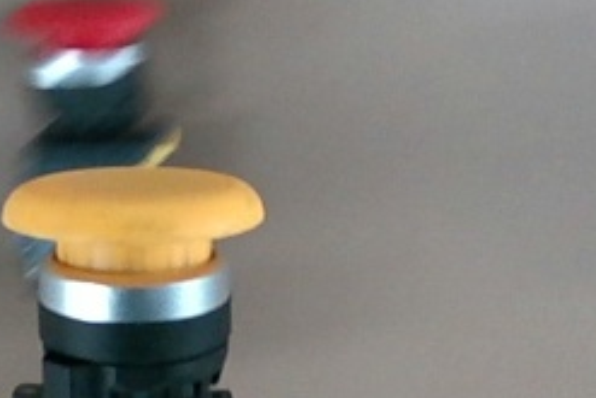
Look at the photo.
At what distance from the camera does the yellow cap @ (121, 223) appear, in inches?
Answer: 5.2
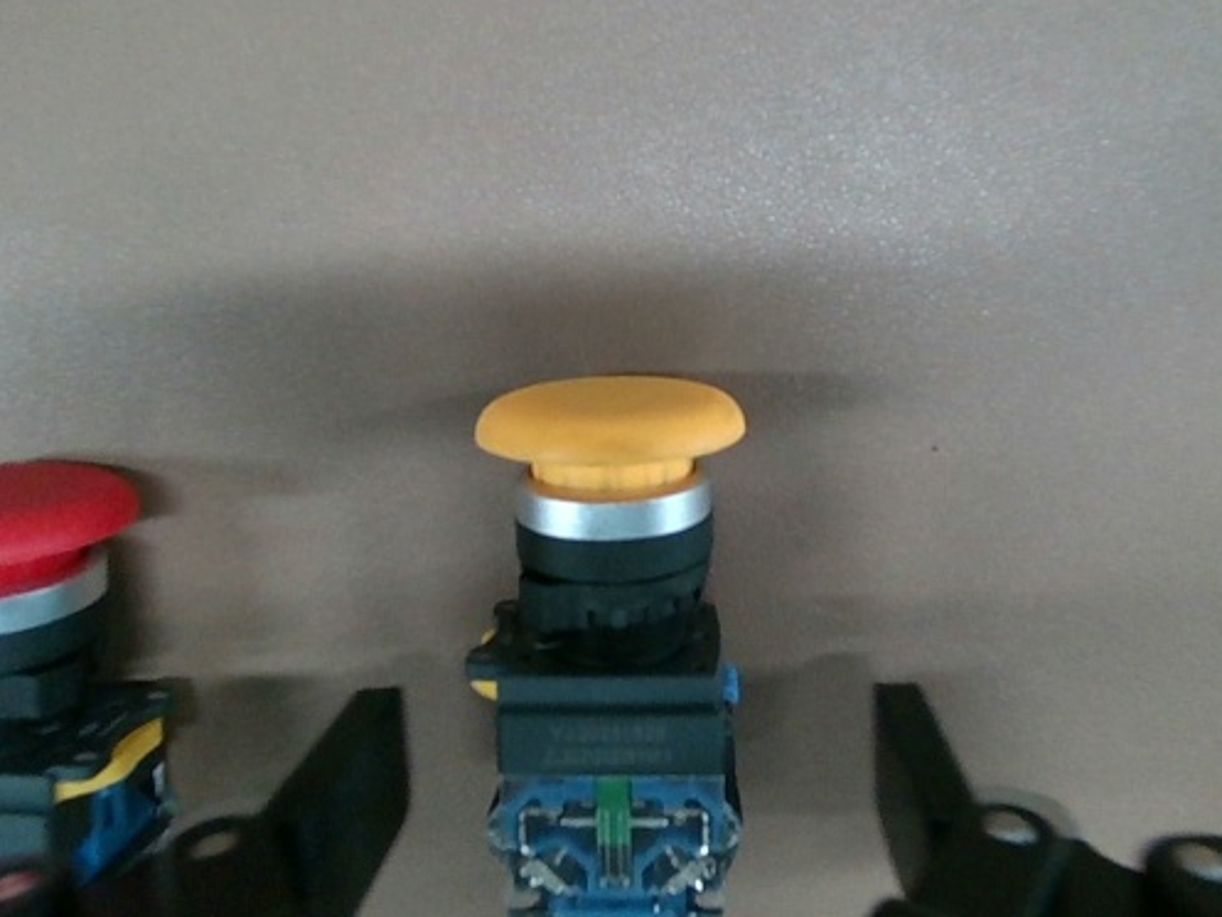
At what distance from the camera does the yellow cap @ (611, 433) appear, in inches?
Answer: 5.3
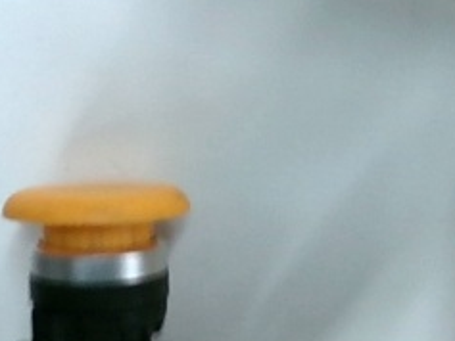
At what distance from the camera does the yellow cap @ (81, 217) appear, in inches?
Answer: 5.5
